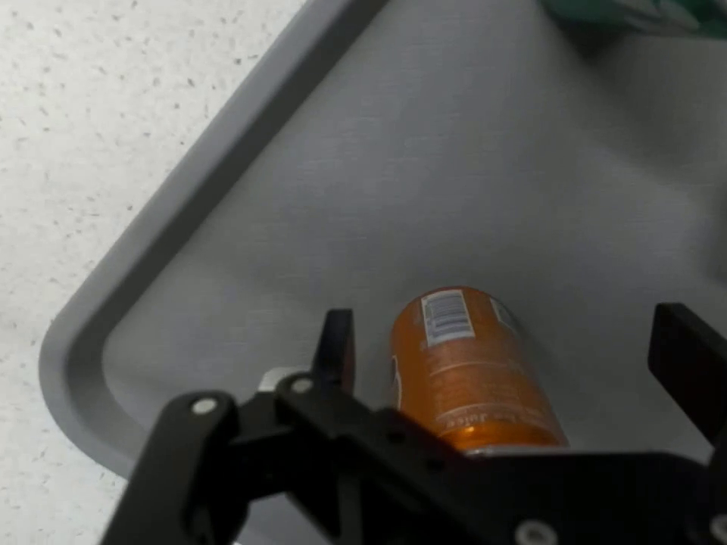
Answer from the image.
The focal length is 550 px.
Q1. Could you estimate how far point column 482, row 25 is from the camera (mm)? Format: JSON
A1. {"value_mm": 202}

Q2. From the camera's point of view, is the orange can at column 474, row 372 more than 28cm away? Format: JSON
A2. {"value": false}

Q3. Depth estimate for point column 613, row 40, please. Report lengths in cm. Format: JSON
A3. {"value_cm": 20.2}

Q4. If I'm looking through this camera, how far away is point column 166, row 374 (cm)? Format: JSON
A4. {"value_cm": 26.5}

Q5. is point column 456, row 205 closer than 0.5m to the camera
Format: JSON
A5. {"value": true}

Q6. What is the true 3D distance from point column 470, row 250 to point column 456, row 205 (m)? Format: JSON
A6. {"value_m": 0.022}

